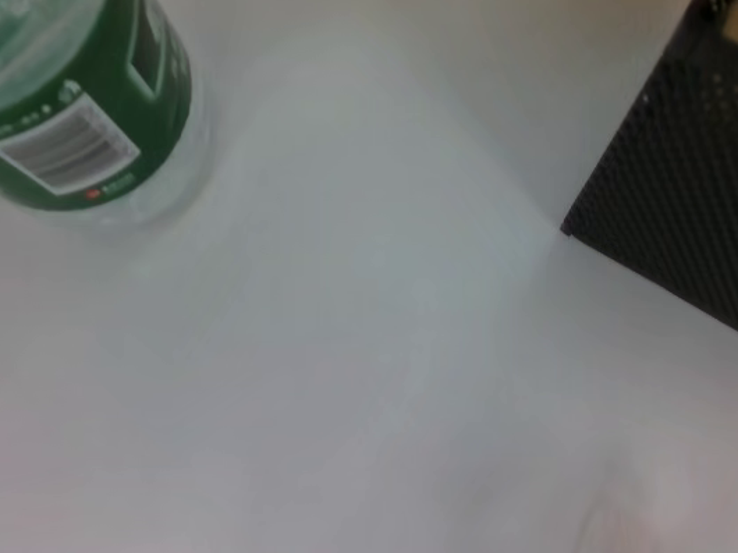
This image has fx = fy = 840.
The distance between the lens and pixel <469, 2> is 24 centimeters.
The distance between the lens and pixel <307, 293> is 22 centimeters.
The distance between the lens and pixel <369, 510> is 21 centimeters.
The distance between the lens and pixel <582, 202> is 19 centimeters.
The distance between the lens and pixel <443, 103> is 23 centimeters.
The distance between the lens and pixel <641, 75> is 23 centimeters.
